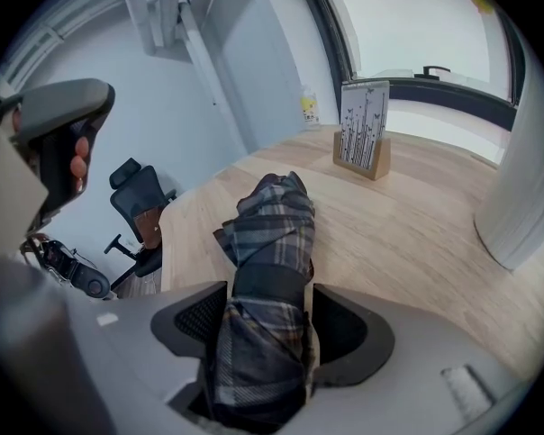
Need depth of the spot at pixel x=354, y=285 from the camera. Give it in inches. 4 in
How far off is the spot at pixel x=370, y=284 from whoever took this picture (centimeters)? 9 cm
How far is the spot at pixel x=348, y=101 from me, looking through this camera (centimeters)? 17 cm
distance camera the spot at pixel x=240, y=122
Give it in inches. 40 in
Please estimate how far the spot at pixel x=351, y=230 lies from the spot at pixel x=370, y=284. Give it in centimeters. 6 cm
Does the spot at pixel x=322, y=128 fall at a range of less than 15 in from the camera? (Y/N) N
